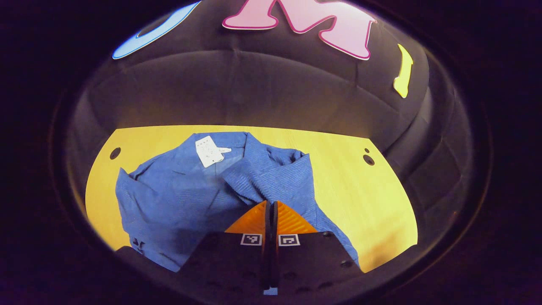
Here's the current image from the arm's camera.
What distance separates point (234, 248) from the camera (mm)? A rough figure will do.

60

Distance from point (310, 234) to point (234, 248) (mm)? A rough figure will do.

50

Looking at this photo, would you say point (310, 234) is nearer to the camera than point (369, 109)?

yes

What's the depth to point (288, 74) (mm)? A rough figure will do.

245

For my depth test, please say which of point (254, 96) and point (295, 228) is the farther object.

point (254, 96)

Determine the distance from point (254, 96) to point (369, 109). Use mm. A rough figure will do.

367

